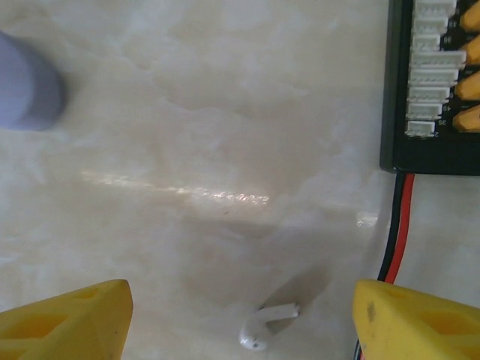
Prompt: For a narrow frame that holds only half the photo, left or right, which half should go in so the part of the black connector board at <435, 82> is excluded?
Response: Left.

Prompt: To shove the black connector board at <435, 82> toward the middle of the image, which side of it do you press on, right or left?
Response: Right.

